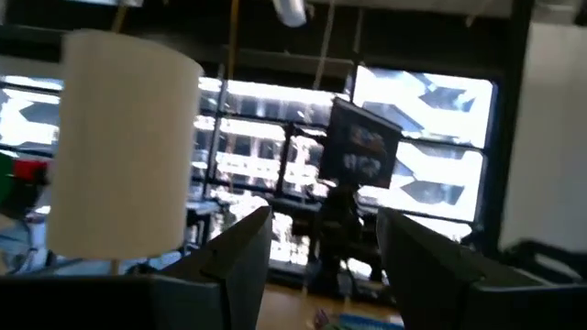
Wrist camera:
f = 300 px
- Whether the white lamp @ (120,146) is to the gripper's right.
= no
